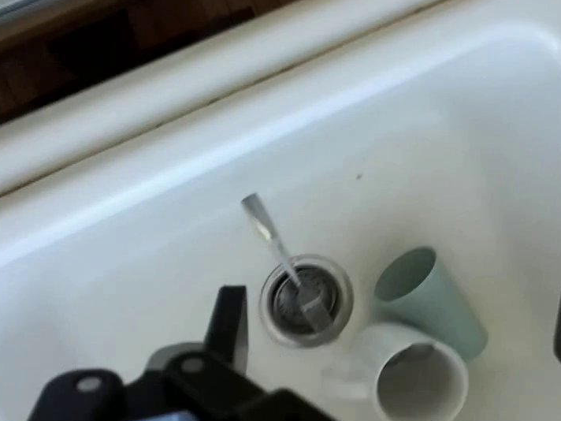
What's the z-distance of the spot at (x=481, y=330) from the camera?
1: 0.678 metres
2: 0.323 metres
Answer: 1
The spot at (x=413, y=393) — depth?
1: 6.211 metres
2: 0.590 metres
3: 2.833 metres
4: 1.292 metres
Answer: 2
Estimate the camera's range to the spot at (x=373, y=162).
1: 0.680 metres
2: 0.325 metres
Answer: 1
